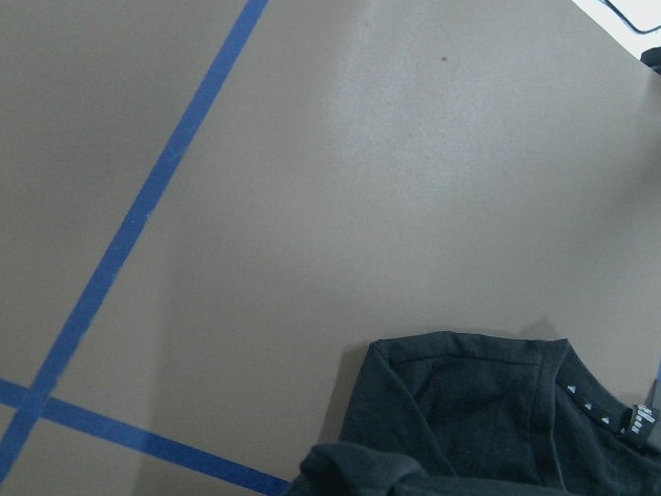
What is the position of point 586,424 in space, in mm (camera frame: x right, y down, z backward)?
(184, 126, -348)

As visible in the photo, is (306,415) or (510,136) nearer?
(306,415)

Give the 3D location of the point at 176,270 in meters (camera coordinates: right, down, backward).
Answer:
(-0.080, 0.012, -0.253)

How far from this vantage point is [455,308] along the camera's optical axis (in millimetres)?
317

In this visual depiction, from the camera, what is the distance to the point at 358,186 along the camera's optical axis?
0.975 feet

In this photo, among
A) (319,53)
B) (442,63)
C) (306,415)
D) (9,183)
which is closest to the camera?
(9,183)

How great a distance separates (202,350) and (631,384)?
325mm

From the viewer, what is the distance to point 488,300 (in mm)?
328

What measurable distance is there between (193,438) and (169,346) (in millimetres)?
49

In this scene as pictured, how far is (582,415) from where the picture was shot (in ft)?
1.140

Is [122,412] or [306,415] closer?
[122,412]

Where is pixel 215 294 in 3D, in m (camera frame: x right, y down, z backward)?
(-0.061, 0.025, -0.259)

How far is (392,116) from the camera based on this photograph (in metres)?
0.311

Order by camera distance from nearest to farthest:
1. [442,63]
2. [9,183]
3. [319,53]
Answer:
[9,183]
[319,53]
[442,63]

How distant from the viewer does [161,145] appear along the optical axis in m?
0.255

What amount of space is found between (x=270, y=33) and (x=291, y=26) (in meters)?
0.014

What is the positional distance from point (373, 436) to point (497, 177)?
0.192 metres

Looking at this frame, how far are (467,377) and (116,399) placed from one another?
204mm

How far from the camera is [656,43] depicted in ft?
1.936

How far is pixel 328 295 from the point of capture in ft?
0.930

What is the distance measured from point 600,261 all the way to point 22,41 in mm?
394

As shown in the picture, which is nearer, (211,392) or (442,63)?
(211,392)

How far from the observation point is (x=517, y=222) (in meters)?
0.343
